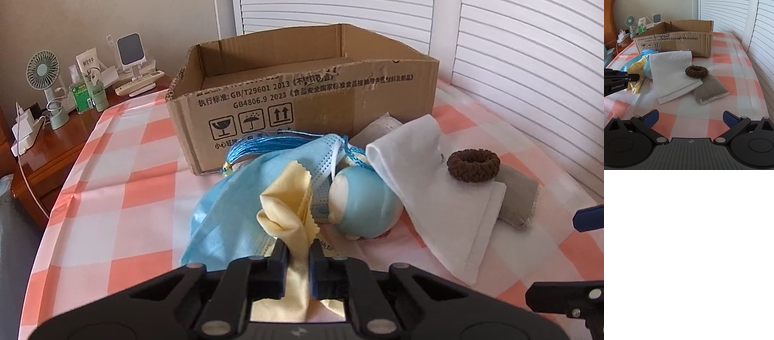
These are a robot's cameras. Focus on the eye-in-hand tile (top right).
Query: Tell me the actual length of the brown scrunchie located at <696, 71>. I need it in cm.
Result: 4.9 centimeters.
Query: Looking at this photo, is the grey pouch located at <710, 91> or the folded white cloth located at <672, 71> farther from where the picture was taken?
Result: The folded white cloth.
